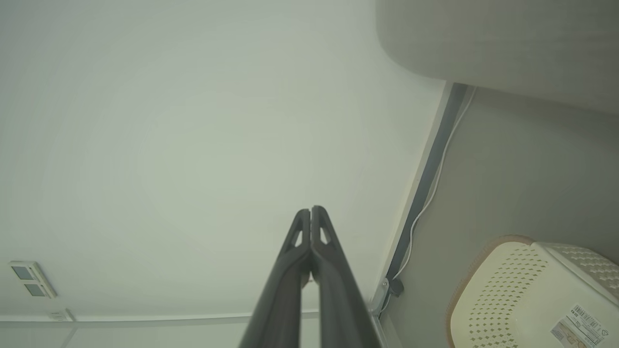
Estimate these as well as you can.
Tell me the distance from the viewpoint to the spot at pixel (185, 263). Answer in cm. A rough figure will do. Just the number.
84
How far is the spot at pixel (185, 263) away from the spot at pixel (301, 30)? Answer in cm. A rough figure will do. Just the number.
81
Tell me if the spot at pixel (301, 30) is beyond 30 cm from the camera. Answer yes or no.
Yes.
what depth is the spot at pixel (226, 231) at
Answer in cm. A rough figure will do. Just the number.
80
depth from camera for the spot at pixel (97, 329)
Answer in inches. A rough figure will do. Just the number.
36
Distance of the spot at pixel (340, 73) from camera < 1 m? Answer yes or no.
Yes.
